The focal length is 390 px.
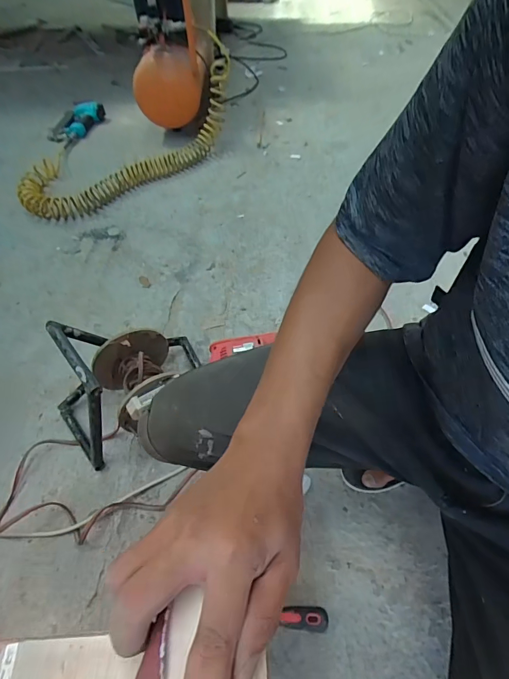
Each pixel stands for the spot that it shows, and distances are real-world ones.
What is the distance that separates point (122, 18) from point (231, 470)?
8.599ft

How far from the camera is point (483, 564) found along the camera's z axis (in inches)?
15.13

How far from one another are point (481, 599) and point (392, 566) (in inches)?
10.52

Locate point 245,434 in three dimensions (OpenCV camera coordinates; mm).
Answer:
(-6, 71, 291)

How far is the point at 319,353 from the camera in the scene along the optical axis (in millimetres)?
317

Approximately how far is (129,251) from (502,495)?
1.005 metres

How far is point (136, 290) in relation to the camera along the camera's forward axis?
98.8cm

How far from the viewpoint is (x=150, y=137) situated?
1.430 meters

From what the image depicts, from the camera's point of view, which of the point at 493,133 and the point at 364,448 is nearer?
the point at 493,133

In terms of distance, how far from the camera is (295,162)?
4.443 feet

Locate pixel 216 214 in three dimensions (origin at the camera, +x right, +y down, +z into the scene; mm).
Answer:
(-115, -377, 1163)

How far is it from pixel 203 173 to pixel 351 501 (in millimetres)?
1091

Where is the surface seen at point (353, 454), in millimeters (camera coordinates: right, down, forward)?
(115, 133, 448)

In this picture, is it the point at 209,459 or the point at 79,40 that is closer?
the point at 209,459

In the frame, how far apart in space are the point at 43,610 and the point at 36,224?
3.179 feet

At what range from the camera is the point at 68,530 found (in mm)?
650

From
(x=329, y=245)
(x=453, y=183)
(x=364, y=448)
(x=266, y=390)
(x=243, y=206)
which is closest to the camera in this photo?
(x=453, y=183)

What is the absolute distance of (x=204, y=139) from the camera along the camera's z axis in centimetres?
132.4

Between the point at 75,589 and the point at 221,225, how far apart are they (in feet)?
2.979

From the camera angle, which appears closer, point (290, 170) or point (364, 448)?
point (364, 448)

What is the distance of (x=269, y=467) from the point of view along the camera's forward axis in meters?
0.267

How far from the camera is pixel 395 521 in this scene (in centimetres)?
65.9

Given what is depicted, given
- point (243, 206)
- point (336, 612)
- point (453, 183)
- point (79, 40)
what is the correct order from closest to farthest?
point (453, 183), point (336, 612), point (243, 206), point (79, 40)
